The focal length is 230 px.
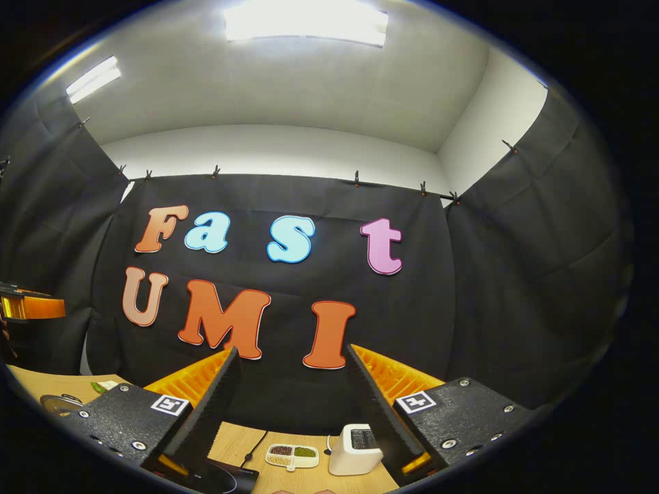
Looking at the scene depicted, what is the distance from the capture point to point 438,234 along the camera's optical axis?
0.90m

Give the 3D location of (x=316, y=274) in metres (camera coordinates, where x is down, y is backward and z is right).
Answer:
(0.104, -0.756, -0.041)

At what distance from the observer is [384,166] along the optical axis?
5.763 feet

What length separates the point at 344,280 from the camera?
765 millimetres

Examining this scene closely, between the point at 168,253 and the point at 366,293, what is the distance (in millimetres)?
793

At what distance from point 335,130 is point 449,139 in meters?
1.11

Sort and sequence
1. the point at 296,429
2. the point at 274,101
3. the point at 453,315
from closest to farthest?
the point at 296,429 < the point at 453,315 < the point at 274,101

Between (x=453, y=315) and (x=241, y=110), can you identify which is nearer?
(x=453, y=315)

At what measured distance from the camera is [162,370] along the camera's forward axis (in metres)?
0.56

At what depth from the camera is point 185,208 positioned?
83.8cm

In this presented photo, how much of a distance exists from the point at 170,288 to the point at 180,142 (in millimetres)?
1761

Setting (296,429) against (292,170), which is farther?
(292,170)

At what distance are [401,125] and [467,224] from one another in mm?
1409

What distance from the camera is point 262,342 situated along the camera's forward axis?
650 millimetres

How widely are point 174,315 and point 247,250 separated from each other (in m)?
0.40

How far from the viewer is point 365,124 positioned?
178.9 cm

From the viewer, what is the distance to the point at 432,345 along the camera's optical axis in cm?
71.6

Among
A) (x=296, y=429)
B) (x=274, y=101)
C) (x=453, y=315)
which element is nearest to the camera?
(x=296, y=429)

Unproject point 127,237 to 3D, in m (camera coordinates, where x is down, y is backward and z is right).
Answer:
(-0.084, -0.767, -0.957)

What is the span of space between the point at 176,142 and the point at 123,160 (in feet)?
2.18

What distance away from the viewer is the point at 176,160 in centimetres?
148.2

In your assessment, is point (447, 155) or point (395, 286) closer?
point (395, 286)

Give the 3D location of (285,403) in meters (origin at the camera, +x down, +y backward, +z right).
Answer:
(0.586, -0.572, -0.119)
